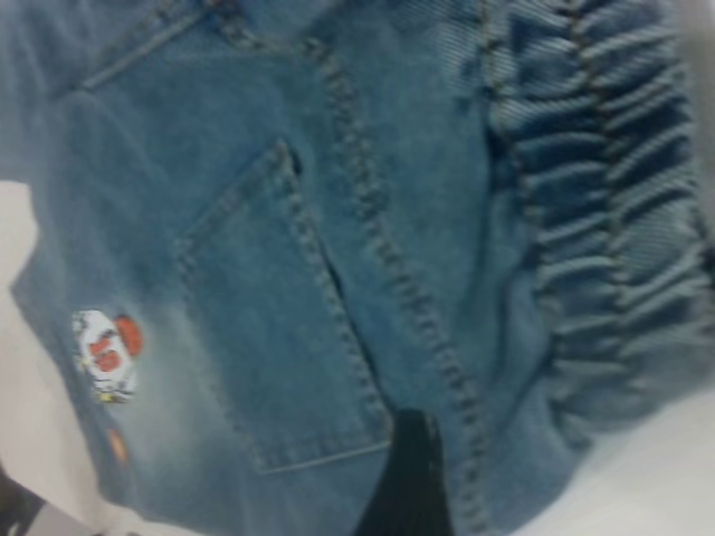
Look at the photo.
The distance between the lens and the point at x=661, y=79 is 14.8 cm.
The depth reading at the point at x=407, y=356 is 22.9 cm.
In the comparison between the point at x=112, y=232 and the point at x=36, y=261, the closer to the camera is the point at x=112, y=232.
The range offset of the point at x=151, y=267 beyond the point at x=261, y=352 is 5.8 cm.
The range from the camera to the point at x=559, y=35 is 15.9 cm.
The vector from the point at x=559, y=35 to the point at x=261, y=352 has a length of 19.2 cm.
